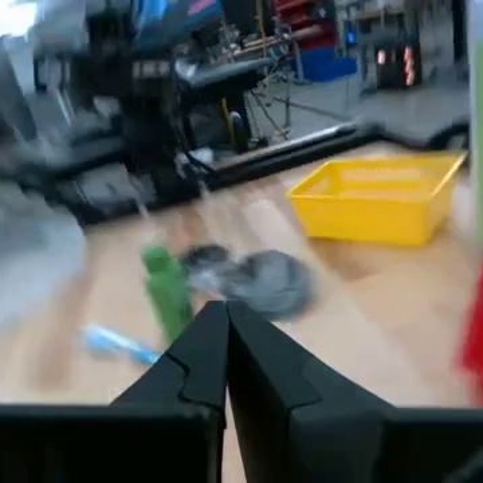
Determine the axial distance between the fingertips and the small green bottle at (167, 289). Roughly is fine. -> 9 in.
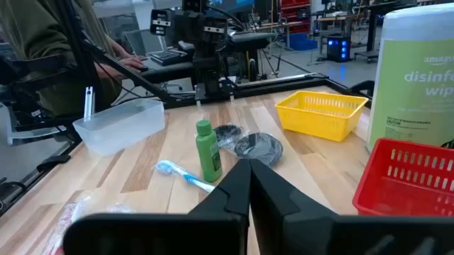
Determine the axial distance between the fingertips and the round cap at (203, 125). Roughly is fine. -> 9 in.
